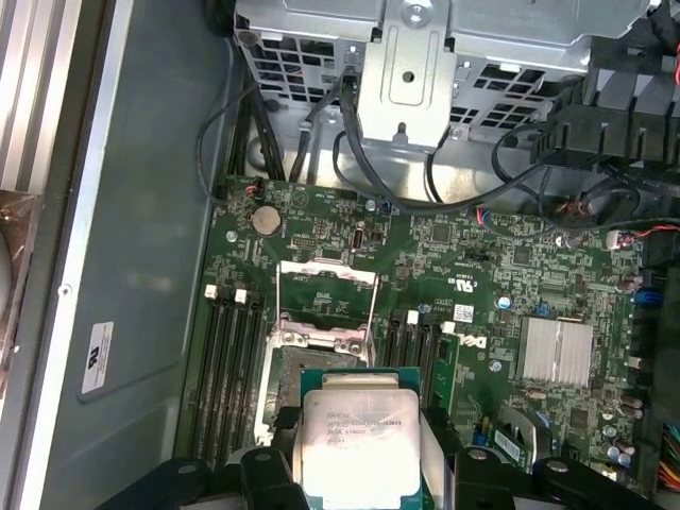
measured depth of point column 663, row 285 - 279 millimetres.
shallower of the cpu cover at column 326, row 290 and point column 164, row 114 - Point column 164, row 114.
the silver heatsink at column 558, row 352 distance to camera - 280 millimetres.
